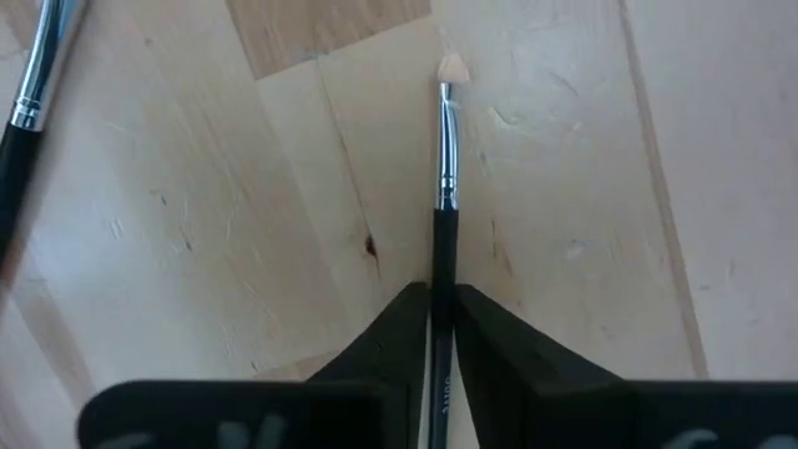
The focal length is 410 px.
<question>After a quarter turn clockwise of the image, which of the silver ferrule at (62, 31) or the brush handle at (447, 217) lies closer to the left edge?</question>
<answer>The brush handle.</answer>
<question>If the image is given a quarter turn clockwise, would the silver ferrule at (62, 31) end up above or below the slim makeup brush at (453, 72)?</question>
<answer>Above.</answer>
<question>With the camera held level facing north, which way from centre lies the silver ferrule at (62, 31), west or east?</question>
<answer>West.</answer>
